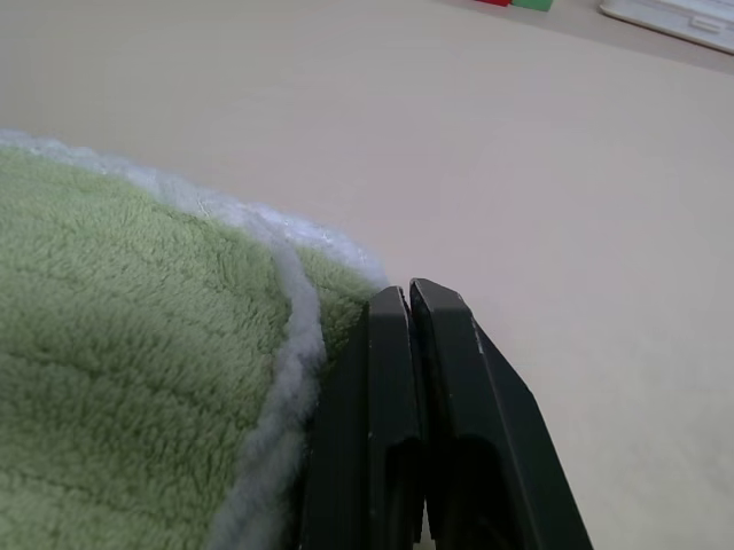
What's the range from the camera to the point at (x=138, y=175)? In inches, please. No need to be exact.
4
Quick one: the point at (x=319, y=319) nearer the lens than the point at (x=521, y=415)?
No.
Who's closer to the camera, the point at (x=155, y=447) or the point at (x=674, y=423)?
point at (x=155, y=447)
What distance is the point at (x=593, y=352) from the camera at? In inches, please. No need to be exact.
4
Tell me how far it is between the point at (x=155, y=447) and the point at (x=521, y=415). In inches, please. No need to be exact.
2
